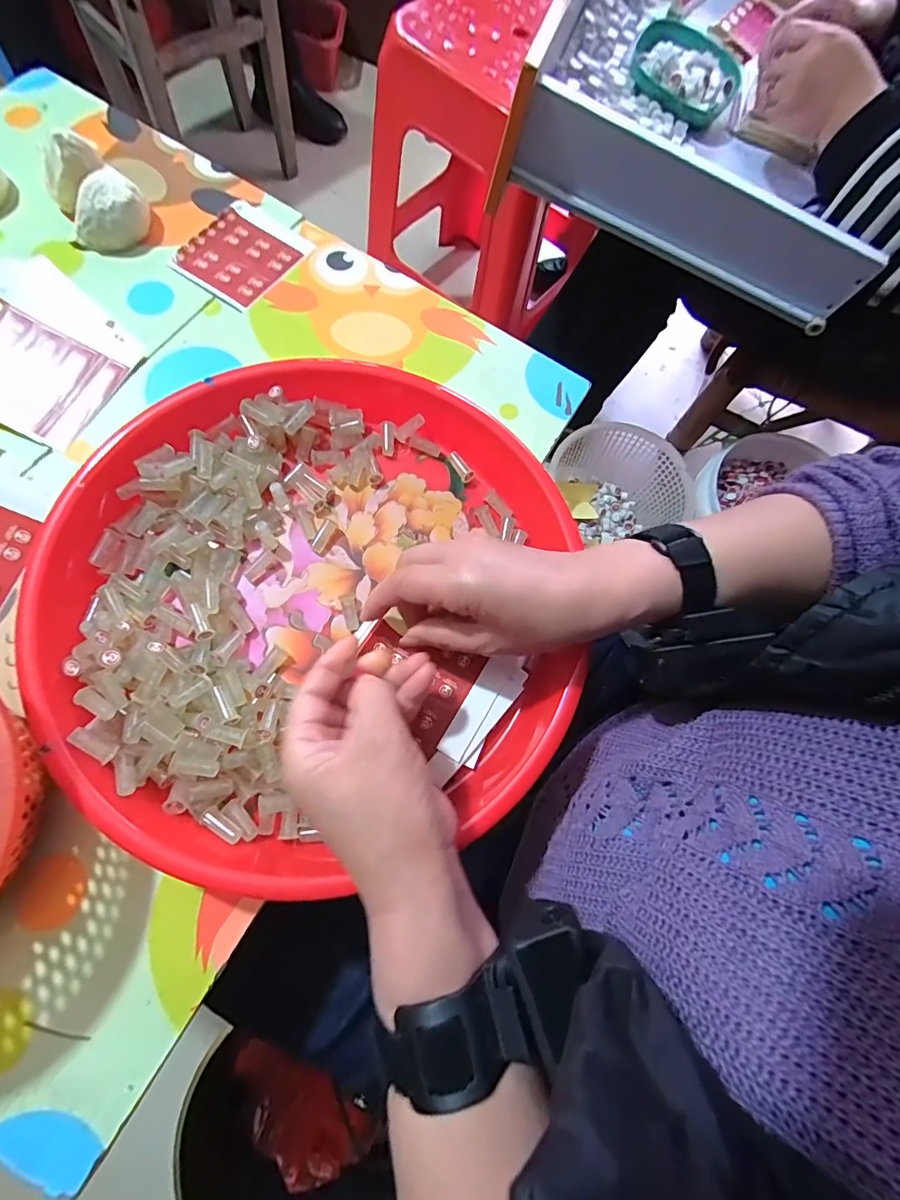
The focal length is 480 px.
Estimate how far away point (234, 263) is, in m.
0.408
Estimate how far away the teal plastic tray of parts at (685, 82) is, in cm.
58.4
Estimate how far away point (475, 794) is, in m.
0.279
